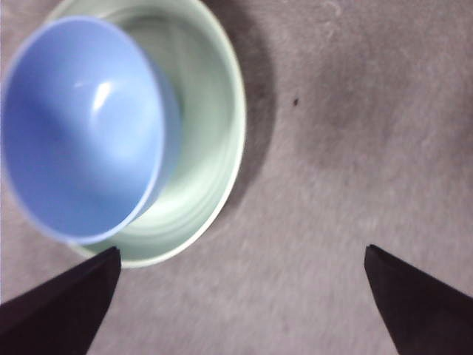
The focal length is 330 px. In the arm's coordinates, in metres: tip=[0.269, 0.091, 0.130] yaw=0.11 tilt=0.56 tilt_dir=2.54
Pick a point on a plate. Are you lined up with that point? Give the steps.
Plate: at (214, 111)
Where the gripper would land: (309, 221)
Gap right in the picture ≈ -0.065 m
Gap up in the picture ≈ 0.074 m
Picture right, in the arm's axes = (cos(yaw), sin(yaw)) = (cos(0.11), sin(0.11)) = (0.994, 0.110)
Picture up, in the arm's axes = (-sin(yaw), cos(yaw)) = (-0.110, 0.994)
Move = gap right × picture right + gap up × picture up = -0.065 × (0.994, 0.110) + 0.074 × (-0.110, 0.994) = (-0.073, 0.066) m
Target = tip + move = (0.269, 0.091) + (-0.073, 0.066) = (0.196, 0.157) m
Length of the move = √((-0.073)² + 0.066²) = 0.098 m
Lined up (within 0.02 m)? 0.098 ≥ 0.02, so no
